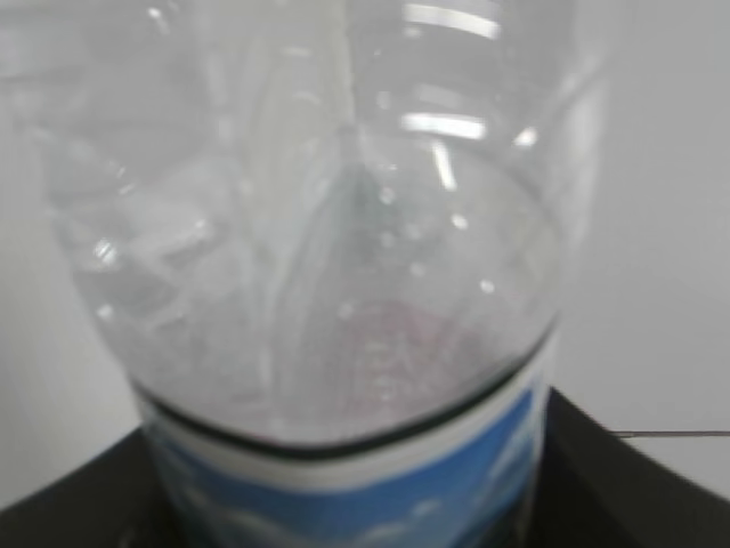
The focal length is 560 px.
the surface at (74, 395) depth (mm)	217
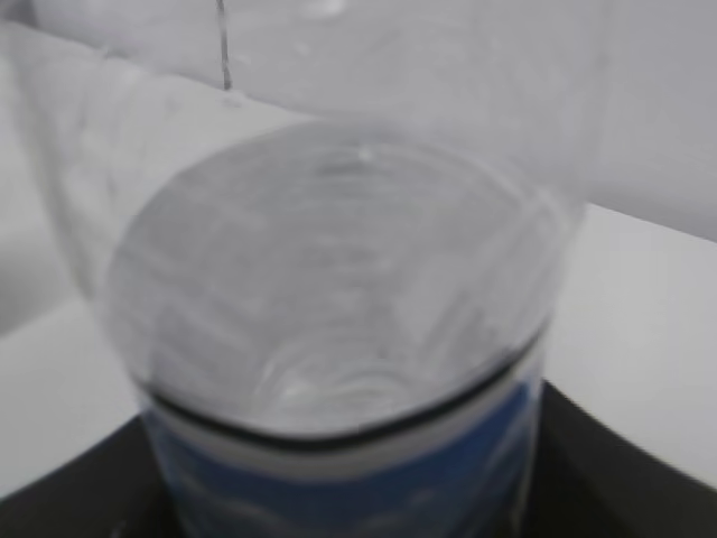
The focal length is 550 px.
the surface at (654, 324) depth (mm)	221
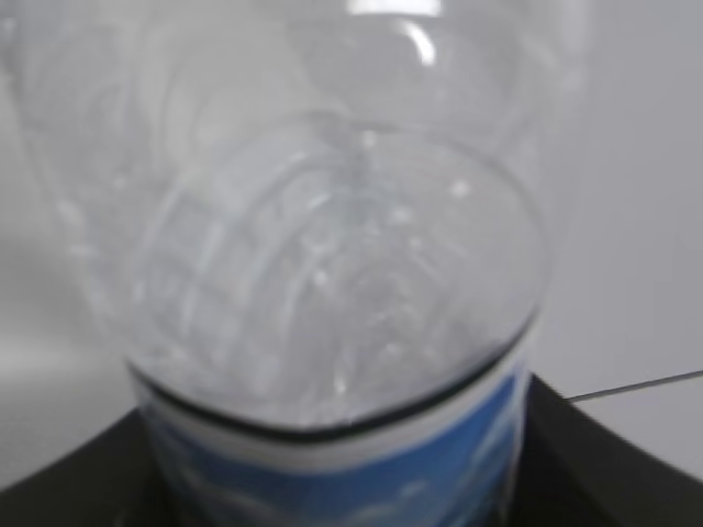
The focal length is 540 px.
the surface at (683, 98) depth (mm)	324
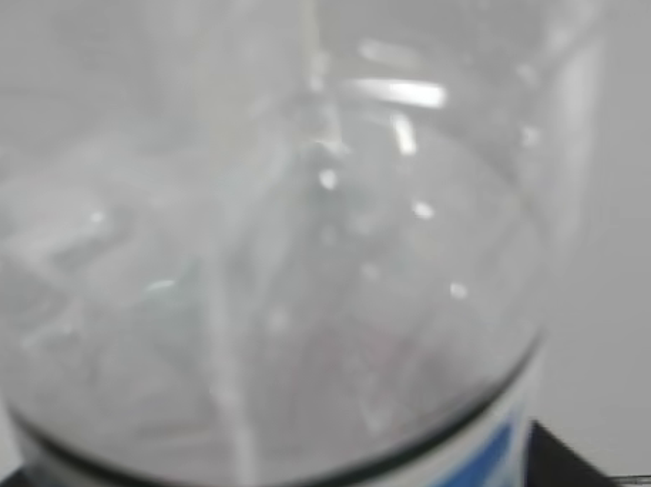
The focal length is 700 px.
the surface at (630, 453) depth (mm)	349
